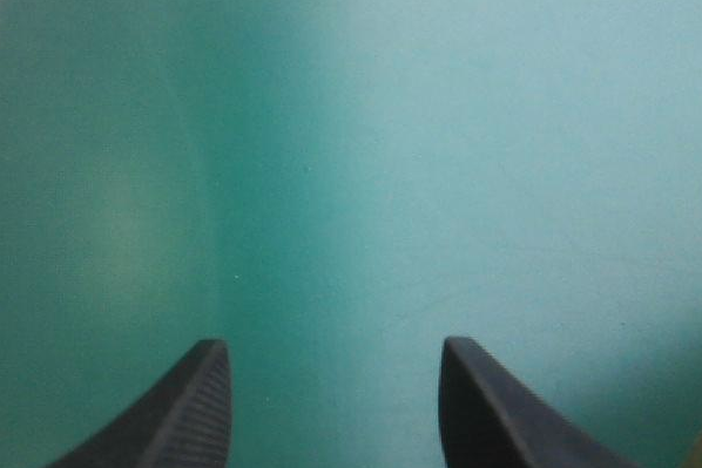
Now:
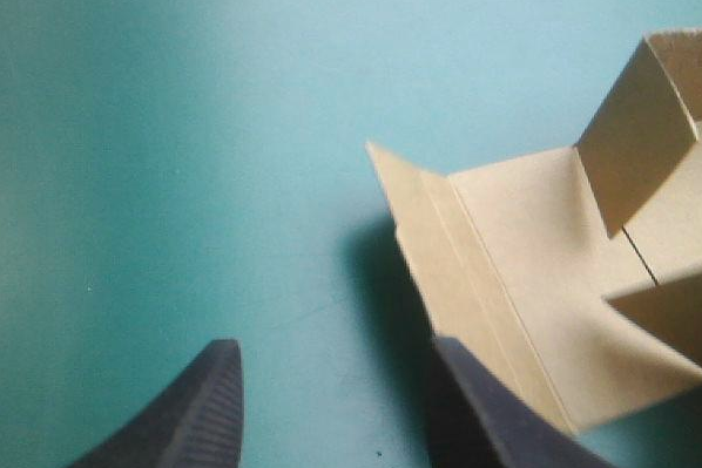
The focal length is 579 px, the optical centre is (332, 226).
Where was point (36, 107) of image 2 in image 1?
[187, 114]
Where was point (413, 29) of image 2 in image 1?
[538, 17]
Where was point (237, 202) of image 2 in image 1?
[365, 196]
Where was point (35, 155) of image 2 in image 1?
[188, 157]
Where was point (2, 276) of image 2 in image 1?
[166, 264]
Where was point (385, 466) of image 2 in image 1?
hidden
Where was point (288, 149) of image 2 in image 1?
[411, 144]
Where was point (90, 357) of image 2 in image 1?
[241, 337]
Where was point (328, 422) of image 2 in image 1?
hidden
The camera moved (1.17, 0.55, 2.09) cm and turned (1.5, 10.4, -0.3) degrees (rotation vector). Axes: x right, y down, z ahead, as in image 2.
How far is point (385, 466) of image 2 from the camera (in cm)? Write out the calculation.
Match in image 1: hidden, so can't triangulate
Depth: about 31.9 cm
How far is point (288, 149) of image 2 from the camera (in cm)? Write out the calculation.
Match in image 1: (411, 144)
Lens distortion: small
Corrected for the turn = (411, 144) rotated by (-1.5, -10.4, 0.3) degrees = (306, 160)
Disparity in x = 306 - 288 = 18 px
Pixels from centre = 306 - 332 = -26 px
Depth = (focal length * move right - pixels from centre * move ahead) / disparity = (579 * 1.17 - (-26) * 2.09) / 18 = (677.43 - (-54.34)) / 18 = 731.77 / 18 = 40.7 cm
